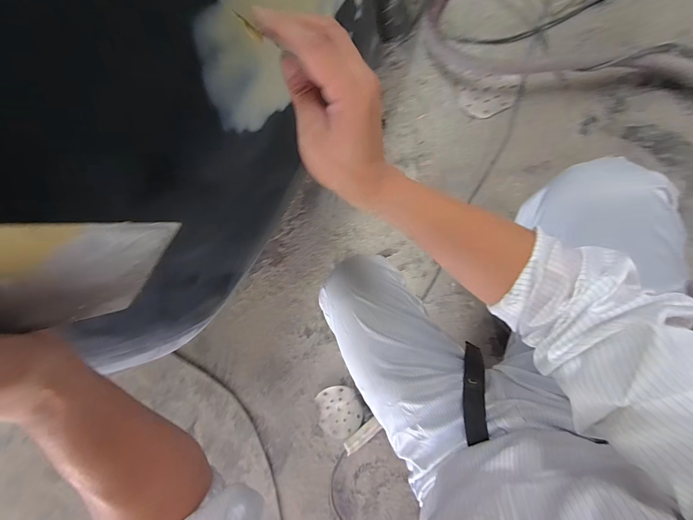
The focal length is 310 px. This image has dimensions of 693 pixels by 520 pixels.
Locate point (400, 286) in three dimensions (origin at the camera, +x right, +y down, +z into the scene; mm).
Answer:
(109, 53, 628)

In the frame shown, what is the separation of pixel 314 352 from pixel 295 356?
6.3 cm

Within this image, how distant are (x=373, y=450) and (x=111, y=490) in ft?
2.480

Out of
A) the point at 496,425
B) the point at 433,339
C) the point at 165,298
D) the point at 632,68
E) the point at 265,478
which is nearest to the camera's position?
the point at 165,298

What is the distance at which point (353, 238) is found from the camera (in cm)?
86.4

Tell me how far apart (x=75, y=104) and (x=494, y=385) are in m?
0.582

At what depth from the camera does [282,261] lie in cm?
91.2

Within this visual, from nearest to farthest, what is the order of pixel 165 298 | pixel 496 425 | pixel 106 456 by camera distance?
1. pixel 106 456
2. pixel 165 298
3. pixel 496 425

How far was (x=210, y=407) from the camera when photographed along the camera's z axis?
0.959 meters

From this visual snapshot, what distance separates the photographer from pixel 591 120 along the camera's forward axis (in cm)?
73.9

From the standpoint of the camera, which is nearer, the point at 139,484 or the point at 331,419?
the point at 139,484

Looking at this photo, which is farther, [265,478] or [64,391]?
[265,478]

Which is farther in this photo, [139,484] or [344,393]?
[344,393]

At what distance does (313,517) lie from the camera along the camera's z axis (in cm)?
93.2

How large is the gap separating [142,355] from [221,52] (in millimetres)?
378

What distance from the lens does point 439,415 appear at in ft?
1.636

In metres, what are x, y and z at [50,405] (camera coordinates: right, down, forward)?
(-0.179, 0.088, 0.188)

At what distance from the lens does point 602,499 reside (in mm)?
221

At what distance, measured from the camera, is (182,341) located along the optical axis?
0.471m

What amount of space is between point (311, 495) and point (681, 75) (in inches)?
55.72

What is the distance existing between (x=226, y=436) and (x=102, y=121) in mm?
983

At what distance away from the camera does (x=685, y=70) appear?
2.226 ft

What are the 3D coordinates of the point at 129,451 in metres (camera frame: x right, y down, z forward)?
(-0.178, 0.157, 0.256)
